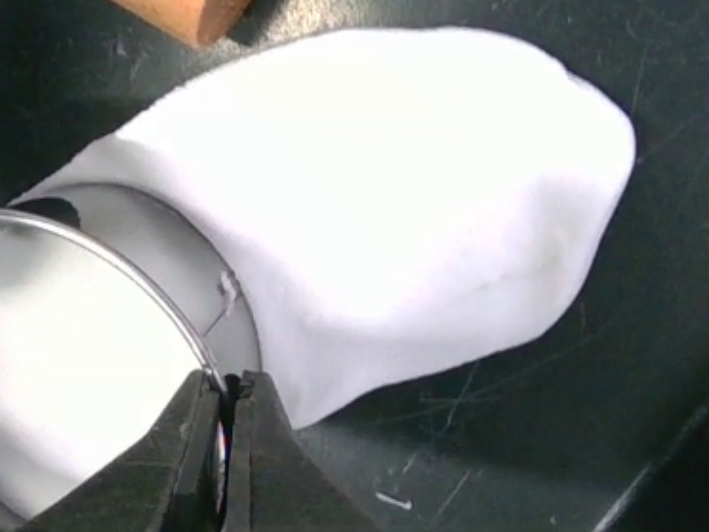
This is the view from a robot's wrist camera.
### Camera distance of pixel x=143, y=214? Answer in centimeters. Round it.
Its depth is about 15 centimeters.

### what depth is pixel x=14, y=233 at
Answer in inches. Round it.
About 6 inches from the camera.

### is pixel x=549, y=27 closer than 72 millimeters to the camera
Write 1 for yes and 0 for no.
0

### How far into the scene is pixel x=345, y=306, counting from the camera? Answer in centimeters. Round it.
The depth is 16 centimeters.

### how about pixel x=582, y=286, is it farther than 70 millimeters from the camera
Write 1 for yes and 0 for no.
1

